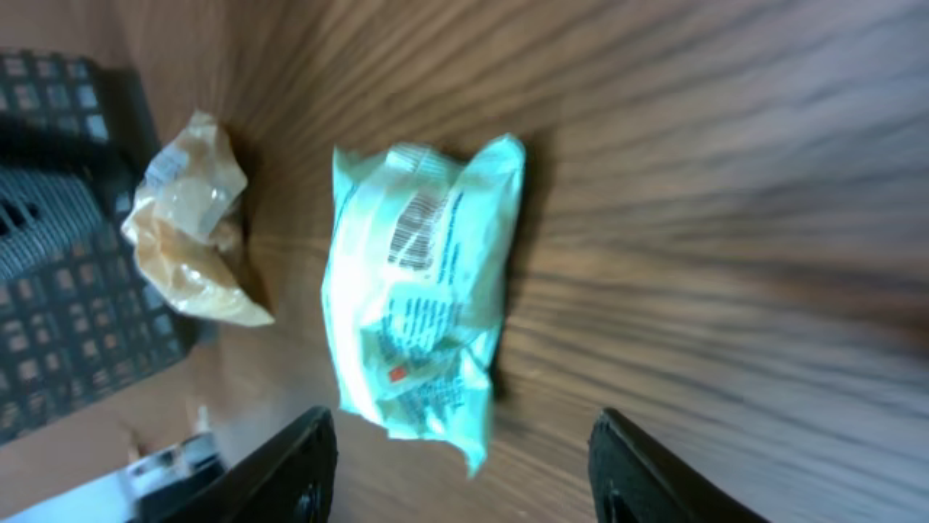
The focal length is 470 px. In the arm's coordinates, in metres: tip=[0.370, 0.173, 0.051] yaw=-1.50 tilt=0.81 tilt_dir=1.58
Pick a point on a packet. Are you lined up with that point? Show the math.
Packet: at (427, 209)
Where the gripper would land, going straight down: (615, 327)
Offset right in the image ≈ -0.045 m
Offset up in the image ≈ 0.031 m
Image right, in the arm's axes = (cos(yaw), sin(yaw)) = (cos(-1.50), sin(-1.50)) = (0.071, -0.997)
Image up, in the arm's axes = (-sin(yaw), cos(yaw)) = (0.997, 0.071)
Move = offset right × image right + offset up × image up = -0.045 × (0.071, -0.997) + 0.031 × (0.997, 0.071) = (0.028, 0.047) m
Target = tip + move = (0.370, 0.173) + (0.028, 0.047) = (0.398, 0.220) m
Distance to move = √(0.028² + 0.047²) = 0.055 m
Lined up (within 0.02 m)? 0.055 ≥ 0.02, so no
